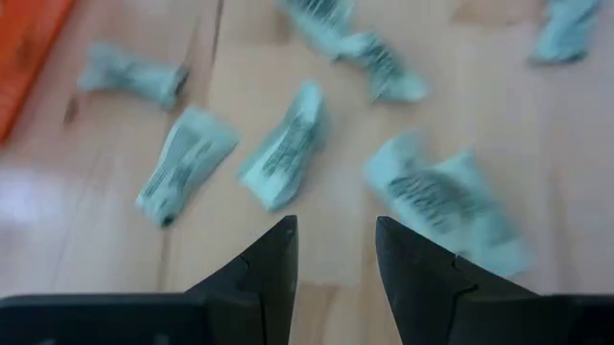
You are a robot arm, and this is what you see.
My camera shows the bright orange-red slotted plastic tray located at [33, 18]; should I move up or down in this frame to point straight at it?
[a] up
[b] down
a
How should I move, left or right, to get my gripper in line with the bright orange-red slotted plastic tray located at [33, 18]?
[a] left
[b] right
a
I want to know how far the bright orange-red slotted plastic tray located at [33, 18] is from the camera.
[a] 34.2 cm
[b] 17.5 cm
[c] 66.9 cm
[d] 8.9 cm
b
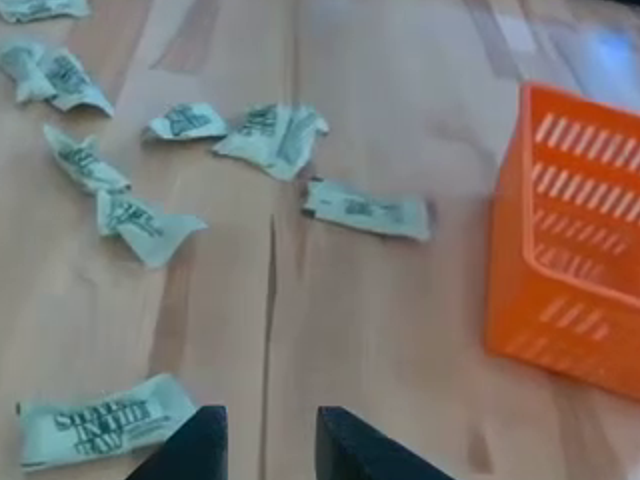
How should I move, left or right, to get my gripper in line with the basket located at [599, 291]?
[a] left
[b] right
b
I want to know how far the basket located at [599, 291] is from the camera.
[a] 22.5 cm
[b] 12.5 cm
a
